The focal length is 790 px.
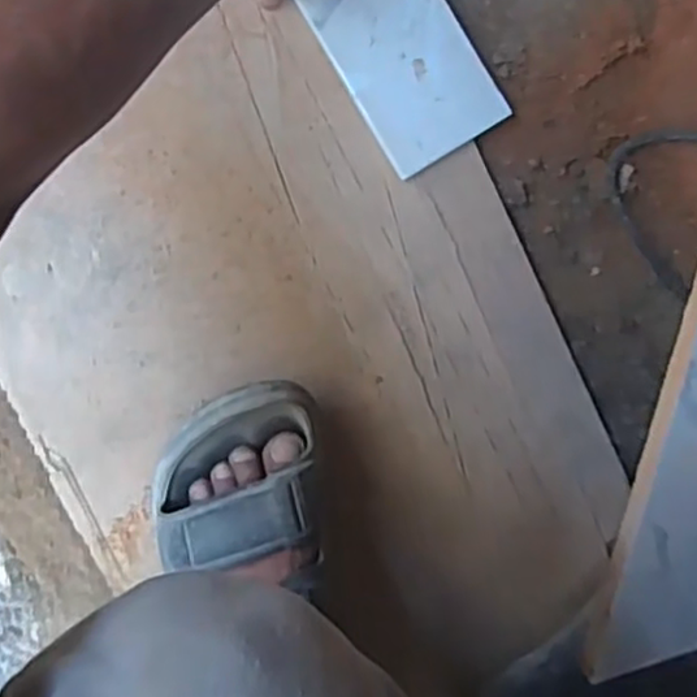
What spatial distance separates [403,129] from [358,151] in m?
0.033

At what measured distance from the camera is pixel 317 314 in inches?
20.89

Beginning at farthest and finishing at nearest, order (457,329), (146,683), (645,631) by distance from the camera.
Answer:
(457,329) → (645,631) → (146,683)

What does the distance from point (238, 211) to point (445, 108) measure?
15.2 cm

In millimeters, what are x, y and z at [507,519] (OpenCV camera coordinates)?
(111, 112, 594)

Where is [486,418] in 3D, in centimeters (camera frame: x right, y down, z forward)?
(9.5, 4.2, 57.0)

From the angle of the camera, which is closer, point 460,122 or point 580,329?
point 460,122

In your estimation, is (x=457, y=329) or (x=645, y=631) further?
(x=457, y=329)

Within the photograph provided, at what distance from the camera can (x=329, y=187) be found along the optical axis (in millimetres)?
513

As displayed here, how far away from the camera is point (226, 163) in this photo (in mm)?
500

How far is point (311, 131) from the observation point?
1.648 feet

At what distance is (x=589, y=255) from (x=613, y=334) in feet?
0.196

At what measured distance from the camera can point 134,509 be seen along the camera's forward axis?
1.791 feet

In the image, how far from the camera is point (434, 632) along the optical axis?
0.603 m

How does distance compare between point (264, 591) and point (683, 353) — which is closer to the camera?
point (264, 591)

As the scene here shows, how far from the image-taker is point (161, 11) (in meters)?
0.305

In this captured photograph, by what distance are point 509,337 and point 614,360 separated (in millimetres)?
89

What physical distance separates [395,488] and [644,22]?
36.2cm

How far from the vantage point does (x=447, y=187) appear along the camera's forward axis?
52.3cm

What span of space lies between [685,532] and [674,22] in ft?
1.064

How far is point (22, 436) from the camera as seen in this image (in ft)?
1.743

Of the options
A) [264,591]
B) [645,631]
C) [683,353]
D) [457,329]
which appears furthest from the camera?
[457,329]

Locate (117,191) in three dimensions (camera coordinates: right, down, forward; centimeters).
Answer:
(-14.8, -10.2, 49.4)
